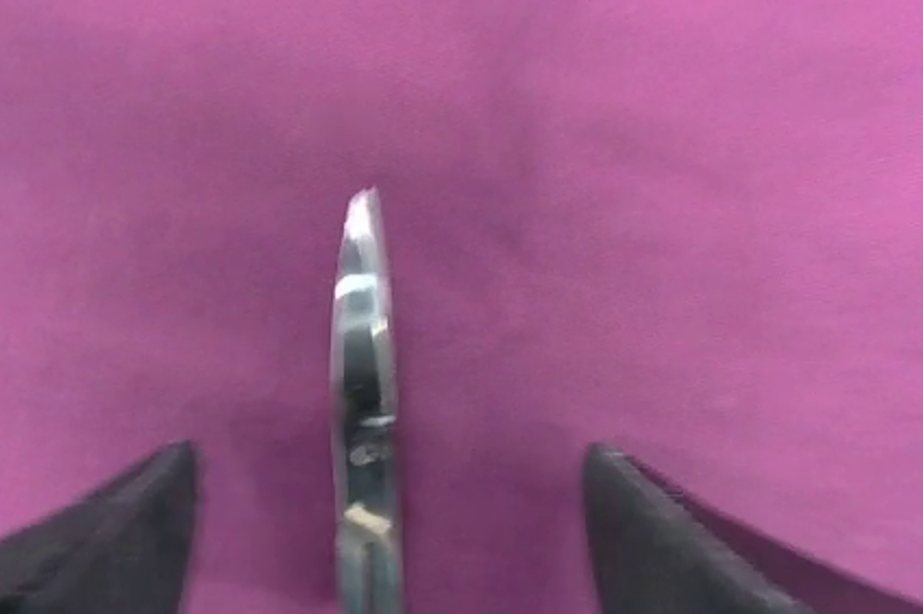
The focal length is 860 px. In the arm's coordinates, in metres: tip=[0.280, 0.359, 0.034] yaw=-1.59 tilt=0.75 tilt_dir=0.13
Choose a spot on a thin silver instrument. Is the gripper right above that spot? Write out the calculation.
Thin silver instrument: at (362, 338)
Going straight down, the gripper lands at: (398, 450)
Offset right in the image ≈ -0.007 m
Offset up in the image ≈ 0.021 m
Image right, in the arm's axes = (cos(yaw), sin(yaw)) = (cos(-1.59), sin(-1.59)) = (-0.019, -1.000)
Image up, in the arm's axes = (-sin(yaw), cos(yaw)) = (1.000, -0.019)
Move = offset right × image right + offset up × image up = -0.007 × (-0.019, -1.000) + 0.021 × (1.000, -0.019) = (0.021, 0.007) m
New position = tip + move = (0.280, 0.359) + (0.021, 0.007) = (0.301, 0.366) m
Length of the move = √(0.021² + 0.007²) = 0.022 m
Lined up (within 0.02 m)? 0.022 ≥ 0.02, so no
